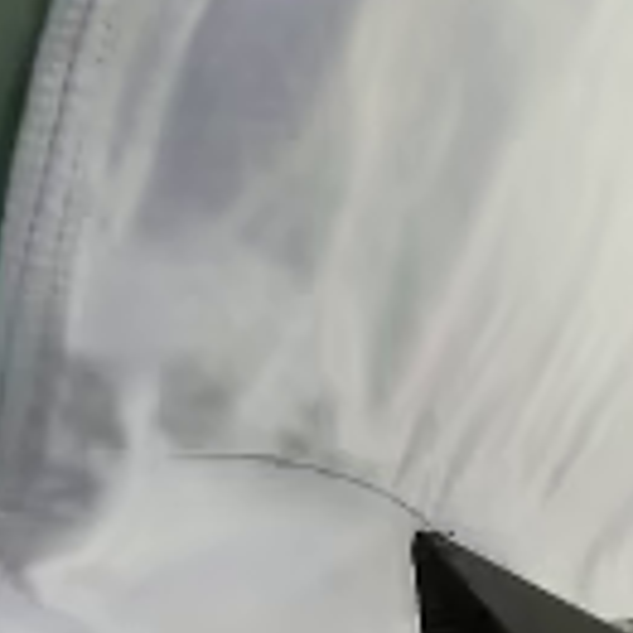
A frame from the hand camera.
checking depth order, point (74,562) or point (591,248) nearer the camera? point (74,562)
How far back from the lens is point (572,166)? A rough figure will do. 32 cm
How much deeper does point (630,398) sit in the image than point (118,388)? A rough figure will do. 26 cm
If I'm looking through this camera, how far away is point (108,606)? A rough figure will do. 23 cm
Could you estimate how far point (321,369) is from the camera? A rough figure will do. 26 cm
